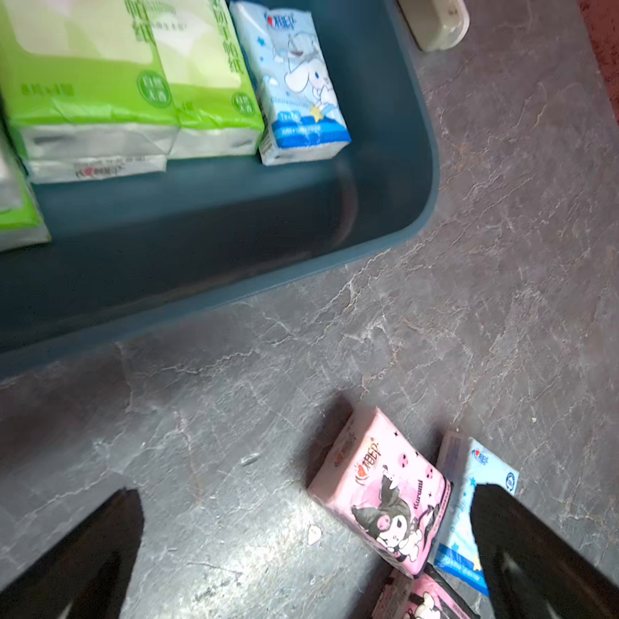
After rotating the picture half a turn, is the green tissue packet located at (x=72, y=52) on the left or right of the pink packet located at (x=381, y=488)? right
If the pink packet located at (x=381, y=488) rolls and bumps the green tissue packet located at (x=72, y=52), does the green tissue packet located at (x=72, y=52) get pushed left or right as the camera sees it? left
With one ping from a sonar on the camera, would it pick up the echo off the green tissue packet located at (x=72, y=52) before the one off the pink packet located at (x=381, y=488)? yes
